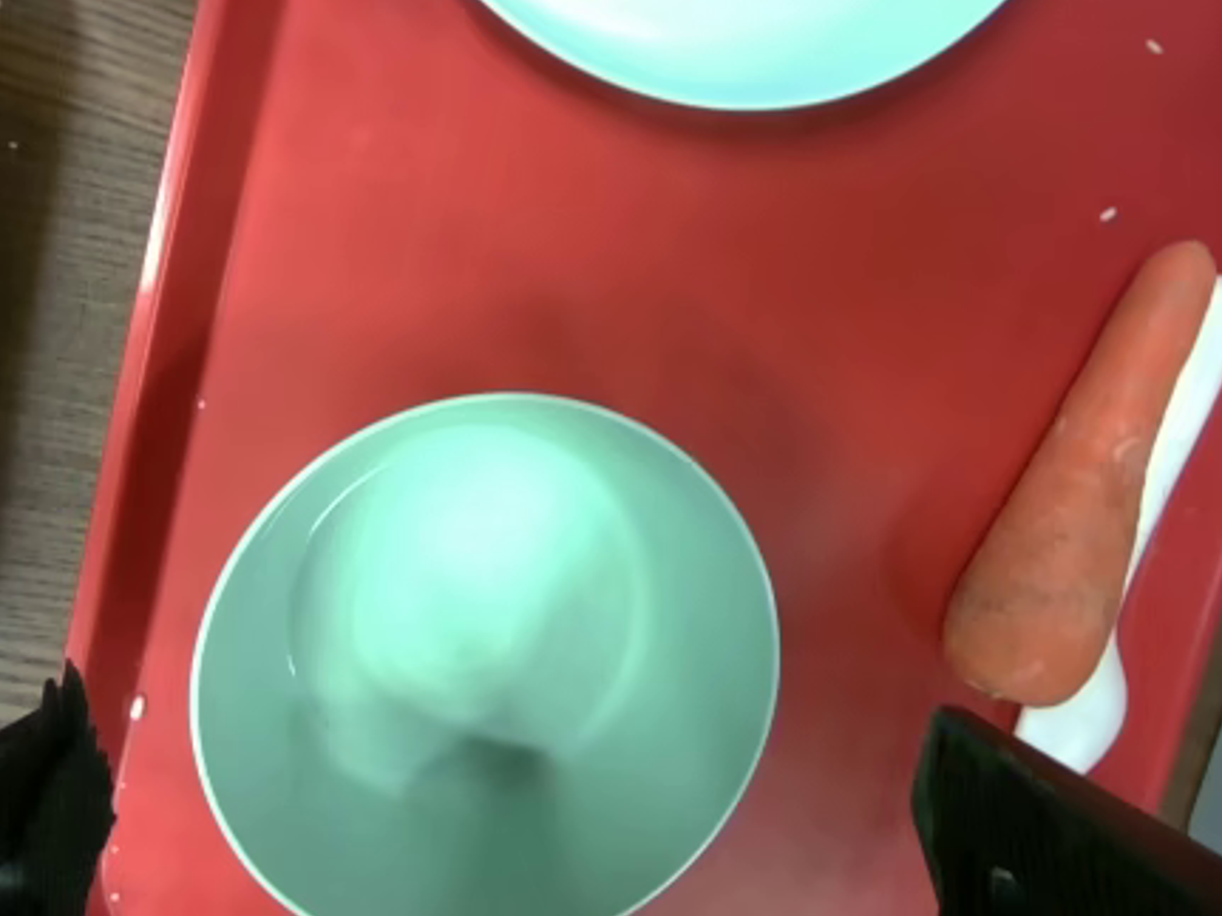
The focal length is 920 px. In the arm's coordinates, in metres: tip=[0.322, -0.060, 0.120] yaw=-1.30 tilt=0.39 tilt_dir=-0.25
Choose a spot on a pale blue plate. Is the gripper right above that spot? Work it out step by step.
Pale blue plate: pixel (721, 12)
Going straight down, the gripper lands at: (398, 512)
Gap right in the picture ~ 0.077 m
Gap up in the picture ~ 0.119 m
Picture right, in the arm's axes = (cos(yaw), sin(yaw)) = (cos(-1.30), sin(-1.30)) = (0.267, -0.964)
Picture up, in the arm's axes = (-sin(yaw), cos(yaw)) = (0.964, 0.267)
Move = gap right * picture right + gap up * picture up = 0.077 * (0.267, -0.964) + 0.119 * (0.964, 0.267) = (0.135, -0.042) m
Target = tip + move = (0.322, -0.060) + (0.135, -0.042) = (0.457, -0.102) m
Distance to move = sqrt(0.135**2 + (-0.042)**2) = 0.141 m
Lined up (within 0.02 m)? 0.141 >= 0.02, so no
